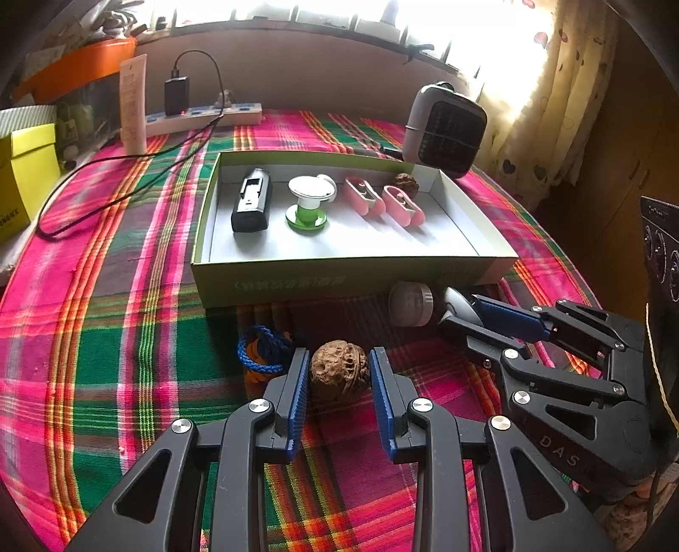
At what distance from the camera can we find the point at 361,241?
205 millimetres

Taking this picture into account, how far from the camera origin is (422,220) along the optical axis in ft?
0.755

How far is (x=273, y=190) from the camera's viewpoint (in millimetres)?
224

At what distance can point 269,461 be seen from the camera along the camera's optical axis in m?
0.065

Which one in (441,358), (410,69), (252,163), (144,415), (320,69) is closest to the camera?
(144,415)

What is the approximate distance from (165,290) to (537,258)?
1.312ft

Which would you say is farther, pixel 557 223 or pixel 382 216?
pixel 557 223

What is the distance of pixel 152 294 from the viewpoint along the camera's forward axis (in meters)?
0.135

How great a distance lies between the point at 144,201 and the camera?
0.187m

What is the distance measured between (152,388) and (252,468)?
9.0 cm

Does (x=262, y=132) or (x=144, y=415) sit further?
(x=262, y=132)

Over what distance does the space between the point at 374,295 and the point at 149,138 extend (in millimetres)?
432

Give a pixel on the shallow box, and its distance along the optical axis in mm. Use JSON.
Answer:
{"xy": [271, 284], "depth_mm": 136}

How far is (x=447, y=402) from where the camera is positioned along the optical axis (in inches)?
5.26

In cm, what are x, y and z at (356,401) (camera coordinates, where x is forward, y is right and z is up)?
(12.6, 0.9, -5.8)

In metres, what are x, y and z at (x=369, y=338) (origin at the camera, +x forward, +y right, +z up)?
(0.152, 0.018, -0.029)

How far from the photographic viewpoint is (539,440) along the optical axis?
62 mm

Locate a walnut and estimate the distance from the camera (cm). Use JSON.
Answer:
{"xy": [338, 373], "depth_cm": 10.5}

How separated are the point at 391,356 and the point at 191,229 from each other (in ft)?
0.563
